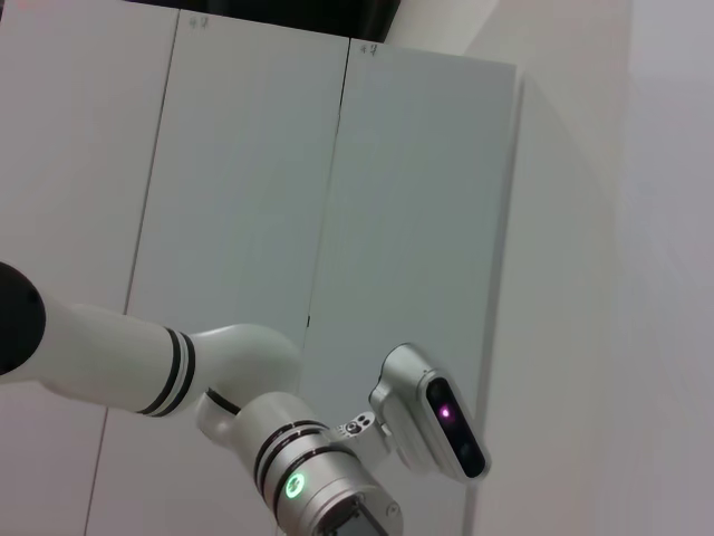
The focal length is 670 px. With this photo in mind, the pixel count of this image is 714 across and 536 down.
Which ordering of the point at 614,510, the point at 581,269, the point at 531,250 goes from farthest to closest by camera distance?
the point at 531,250 > the point at 581,269 > the point at 614,510

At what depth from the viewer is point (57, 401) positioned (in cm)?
141.6

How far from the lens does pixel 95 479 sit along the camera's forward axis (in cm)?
140.8

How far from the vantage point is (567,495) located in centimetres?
100.8

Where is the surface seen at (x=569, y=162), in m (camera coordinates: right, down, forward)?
(0.356, -0.189, 1.181)

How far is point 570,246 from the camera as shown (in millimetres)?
1126

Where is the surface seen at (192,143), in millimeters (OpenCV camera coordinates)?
(-373, -277, 1470)

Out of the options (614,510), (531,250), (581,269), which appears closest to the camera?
(614,510)

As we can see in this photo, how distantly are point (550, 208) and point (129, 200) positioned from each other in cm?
87.3

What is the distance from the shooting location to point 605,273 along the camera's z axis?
0.994 m

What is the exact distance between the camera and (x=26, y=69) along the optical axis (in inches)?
57.36

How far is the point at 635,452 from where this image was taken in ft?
2.775

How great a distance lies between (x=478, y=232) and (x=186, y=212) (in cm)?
63.2

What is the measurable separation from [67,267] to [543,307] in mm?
978

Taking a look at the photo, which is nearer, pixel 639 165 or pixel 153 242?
pixel 639 165

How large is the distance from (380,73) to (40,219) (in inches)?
31.19

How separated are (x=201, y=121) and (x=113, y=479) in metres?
0.776

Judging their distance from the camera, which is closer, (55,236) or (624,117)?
(624,117)

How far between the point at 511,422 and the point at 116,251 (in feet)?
2.909

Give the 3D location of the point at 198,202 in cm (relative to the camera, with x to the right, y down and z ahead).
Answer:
(-36.0, -14.8, 146.3)

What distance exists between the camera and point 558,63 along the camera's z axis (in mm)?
1298

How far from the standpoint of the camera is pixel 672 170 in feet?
2.813

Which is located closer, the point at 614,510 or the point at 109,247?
the point at 614,510
